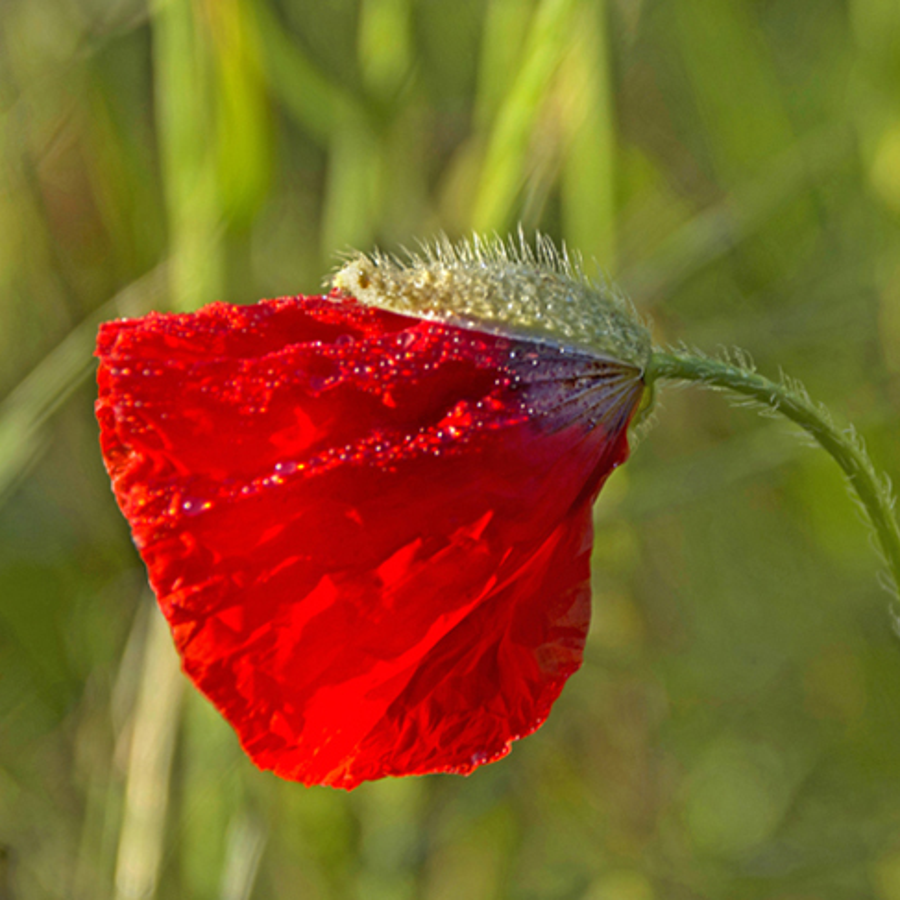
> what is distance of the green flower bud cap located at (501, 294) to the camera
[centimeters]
about 11 cm
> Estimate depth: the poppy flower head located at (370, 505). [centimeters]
about 11 cm
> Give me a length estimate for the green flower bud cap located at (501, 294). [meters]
about 0.02 m
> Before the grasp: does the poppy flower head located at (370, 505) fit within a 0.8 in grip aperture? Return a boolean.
false
